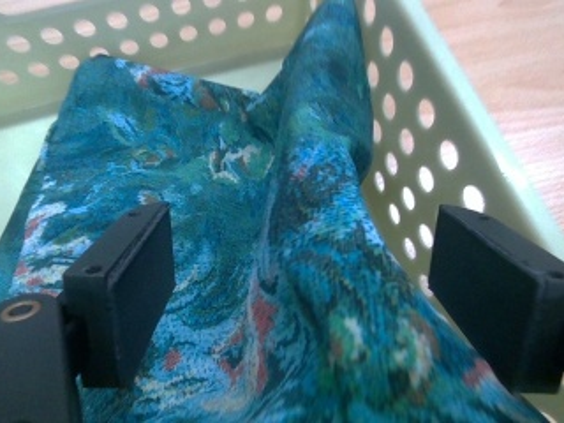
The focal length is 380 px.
Q: How far is the spot at (355,104) from me, looking through this camera?
A: 10.9cm.
Q: Do you see a green basket anywhere?
A: Yep.
Q: 7cm: is the spot at (445,80) farther than that from the camera?
A: Yep.
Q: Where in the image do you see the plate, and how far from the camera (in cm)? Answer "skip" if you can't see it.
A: skip
